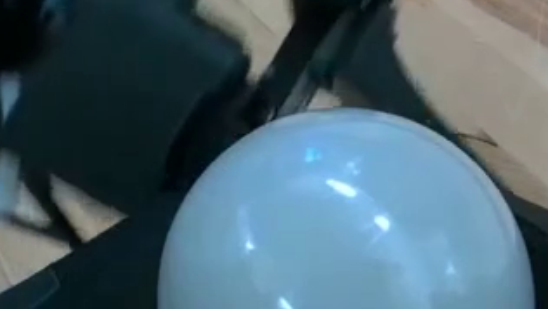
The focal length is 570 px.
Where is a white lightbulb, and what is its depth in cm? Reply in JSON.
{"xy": [340, 268], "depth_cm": 7.8}
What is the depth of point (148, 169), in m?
0.118
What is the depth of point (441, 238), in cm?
7.9
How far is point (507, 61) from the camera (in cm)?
37.4
